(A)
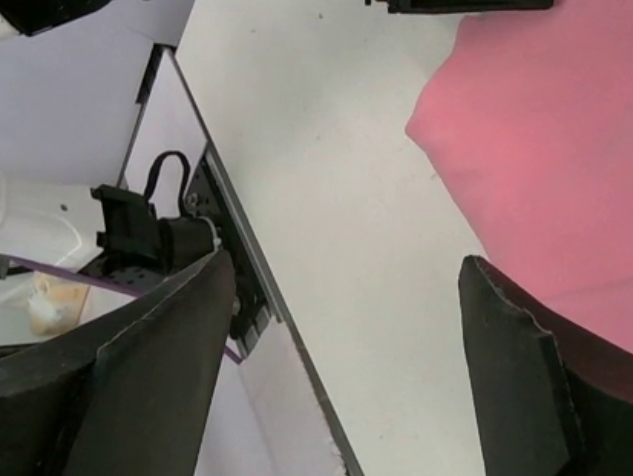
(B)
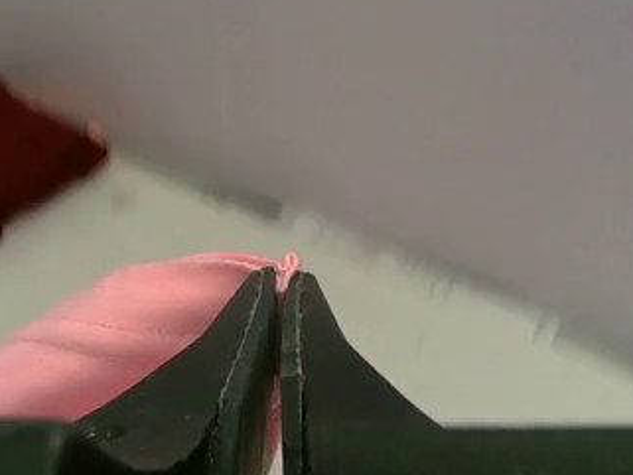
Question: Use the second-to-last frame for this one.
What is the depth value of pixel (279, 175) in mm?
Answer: 560

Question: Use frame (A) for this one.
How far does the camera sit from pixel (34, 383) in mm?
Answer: 73

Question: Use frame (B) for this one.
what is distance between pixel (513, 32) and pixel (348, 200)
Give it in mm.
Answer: 261

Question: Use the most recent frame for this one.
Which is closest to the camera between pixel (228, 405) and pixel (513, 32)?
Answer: pixel (228, 405)

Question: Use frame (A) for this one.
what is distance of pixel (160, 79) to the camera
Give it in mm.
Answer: 809

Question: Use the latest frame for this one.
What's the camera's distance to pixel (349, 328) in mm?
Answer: 784

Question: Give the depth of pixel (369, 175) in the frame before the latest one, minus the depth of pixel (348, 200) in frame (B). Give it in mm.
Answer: -349

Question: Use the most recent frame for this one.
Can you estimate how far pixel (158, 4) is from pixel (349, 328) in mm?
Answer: 388

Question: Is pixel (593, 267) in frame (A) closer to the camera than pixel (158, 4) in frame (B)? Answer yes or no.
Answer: Yes

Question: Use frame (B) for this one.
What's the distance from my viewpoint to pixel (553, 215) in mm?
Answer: 678

